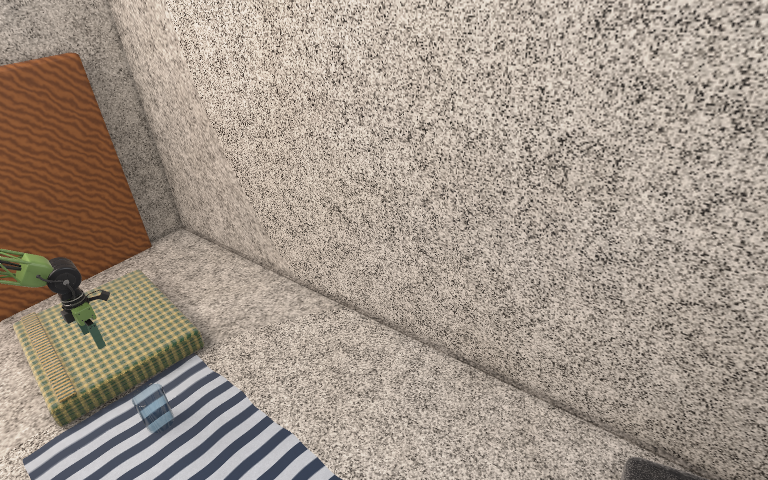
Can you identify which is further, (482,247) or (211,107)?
(211,107)

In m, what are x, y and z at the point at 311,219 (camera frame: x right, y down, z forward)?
(-0.322, -0.091, 2.181)

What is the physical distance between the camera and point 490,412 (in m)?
1.72

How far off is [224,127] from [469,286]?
1.37 meters

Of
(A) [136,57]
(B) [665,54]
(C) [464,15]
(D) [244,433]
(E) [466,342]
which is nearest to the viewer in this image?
(B) [665,54]

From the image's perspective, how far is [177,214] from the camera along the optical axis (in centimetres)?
304.9

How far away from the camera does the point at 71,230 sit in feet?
8.32

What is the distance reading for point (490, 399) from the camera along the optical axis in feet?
5.81

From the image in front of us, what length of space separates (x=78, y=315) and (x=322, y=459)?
88.0cm

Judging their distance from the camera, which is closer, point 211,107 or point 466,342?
point 466,342

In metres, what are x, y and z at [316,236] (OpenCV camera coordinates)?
(-0.305, -0.016, 2.216)

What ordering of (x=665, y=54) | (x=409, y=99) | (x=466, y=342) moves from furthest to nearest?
(x=466, y=342) → (x=409, y=99) → (x=665, y=54)

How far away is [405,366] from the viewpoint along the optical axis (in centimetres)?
194.1

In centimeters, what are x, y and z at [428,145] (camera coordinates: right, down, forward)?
(14.3, -30.4, 158.0)

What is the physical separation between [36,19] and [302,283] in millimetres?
1708

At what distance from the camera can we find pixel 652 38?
1.06 m

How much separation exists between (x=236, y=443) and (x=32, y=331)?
3.774 ft

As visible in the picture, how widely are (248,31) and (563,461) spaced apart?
187.8cm

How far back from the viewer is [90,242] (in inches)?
103.47

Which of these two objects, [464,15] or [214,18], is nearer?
[464,15]

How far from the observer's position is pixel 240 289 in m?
2.47

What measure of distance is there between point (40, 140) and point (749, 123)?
2728mm

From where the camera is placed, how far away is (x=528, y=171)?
1395mm
